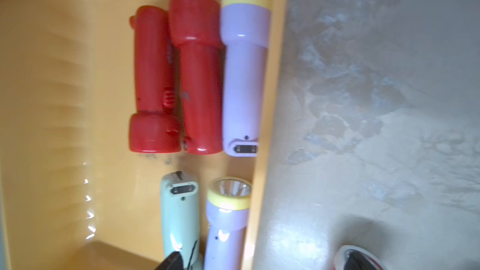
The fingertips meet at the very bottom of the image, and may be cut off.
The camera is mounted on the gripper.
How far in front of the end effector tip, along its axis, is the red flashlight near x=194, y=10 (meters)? Approx. 0.126m.
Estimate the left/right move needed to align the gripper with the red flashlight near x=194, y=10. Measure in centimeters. 5.8cm to the left.
